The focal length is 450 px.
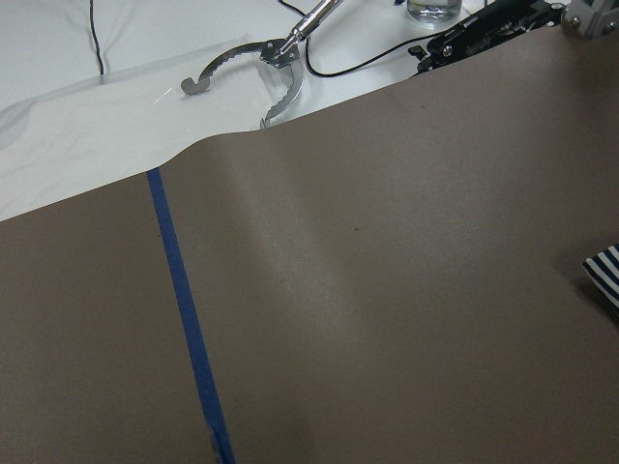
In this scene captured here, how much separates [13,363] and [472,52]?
0.495 m

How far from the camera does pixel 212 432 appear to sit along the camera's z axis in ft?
0.804

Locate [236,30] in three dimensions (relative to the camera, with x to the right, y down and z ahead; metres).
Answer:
(-0.100, -0.277, 0.610)

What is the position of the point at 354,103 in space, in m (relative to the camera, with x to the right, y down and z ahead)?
(0.036, -0.106, 0.364)

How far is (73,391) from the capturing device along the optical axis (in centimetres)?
26.6

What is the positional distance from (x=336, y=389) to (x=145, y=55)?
20.95 inches

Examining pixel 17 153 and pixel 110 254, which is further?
pixel 17 153

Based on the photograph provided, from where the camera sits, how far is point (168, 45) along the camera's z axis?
60.7cm

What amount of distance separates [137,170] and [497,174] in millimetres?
363

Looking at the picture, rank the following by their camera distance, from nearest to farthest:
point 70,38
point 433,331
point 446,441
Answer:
point 446,441, point 433,331, point 70,38

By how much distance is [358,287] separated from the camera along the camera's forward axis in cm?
28.1

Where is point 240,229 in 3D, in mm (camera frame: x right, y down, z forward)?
(-48, -3, 312)

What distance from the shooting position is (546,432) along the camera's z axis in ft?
0.748

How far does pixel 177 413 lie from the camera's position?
252mm

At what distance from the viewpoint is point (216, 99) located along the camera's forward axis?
538 millimetres

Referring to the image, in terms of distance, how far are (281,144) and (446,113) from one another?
130 millimetres

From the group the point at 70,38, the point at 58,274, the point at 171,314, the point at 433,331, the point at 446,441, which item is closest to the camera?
the point at 446,441

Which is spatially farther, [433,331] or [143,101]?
[143,101]

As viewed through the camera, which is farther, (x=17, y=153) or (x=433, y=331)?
(x=17, y=153)

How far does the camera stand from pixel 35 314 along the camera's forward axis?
295mm

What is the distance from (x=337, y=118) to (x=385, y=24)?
30.2 cm

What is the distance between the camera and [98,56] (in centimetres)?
60.9

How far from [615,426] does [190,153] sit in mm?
320
